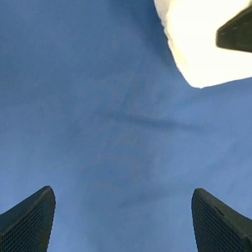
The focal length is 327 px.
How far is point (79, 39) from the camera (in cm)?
21.4
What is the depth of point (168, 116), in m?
0.249
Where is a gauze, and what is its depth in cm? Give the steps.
Location: (211, 22)
Endpoints: (162, 23), (251, 4)
Size in the image = sqrt((251 - 162)**2 + (23 - 4)**2) = 91 px
True size ~ 5.1 cm
Distance from the camera = focal length * true size / size in the image = 327 * 5.1 / 91 = 18.3 cm
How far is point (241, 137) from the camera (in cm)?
27.2
